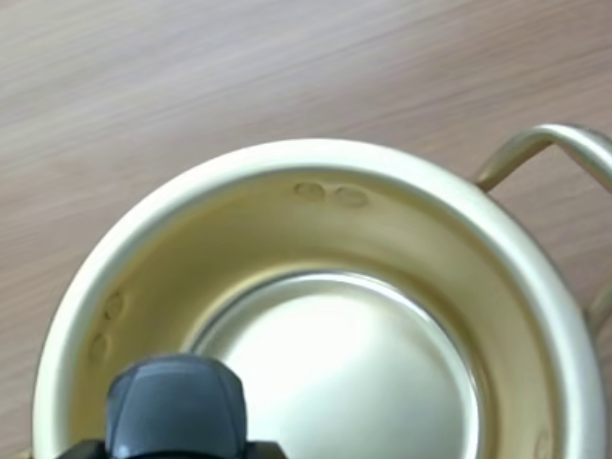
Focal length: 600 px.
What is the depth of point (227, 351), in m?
0.249
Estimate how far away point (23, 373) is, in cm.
27.2
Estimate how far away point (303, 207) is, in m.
0.214
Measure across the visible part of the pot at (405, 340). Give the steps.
True size: about 16.1 cm
Edges: (64, 296), (601, 384)
Size in pixels = sqrt((601 - 64)^2 + (384 - 296)^2) = 544 px
